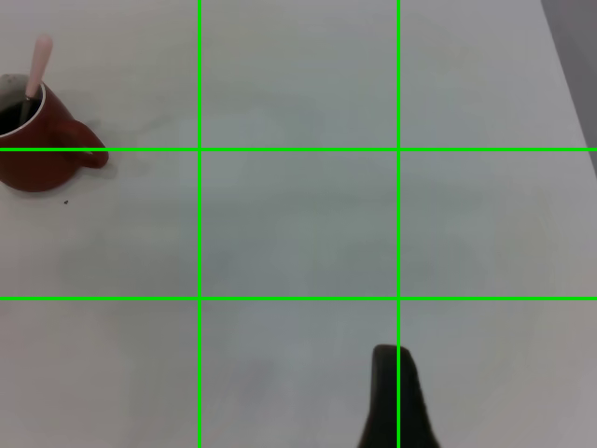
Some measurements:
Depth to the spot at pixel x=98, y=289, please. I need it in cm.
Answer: 52.0
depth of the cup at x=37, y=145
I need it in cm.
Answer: 51.8
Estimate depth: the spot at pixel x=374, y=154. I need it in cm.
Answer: 58.9
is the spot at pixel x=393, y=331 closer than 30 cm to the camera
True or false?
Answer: False
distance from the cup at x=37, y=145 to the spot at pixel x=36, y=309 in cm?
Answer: 14.8
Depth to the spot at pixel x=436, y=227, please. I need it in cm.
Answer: 54.5
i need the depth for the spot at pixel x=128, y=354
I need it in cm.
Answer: 48.9
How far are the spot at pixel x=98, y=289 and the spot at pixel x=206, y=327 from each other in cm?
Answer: 10.8
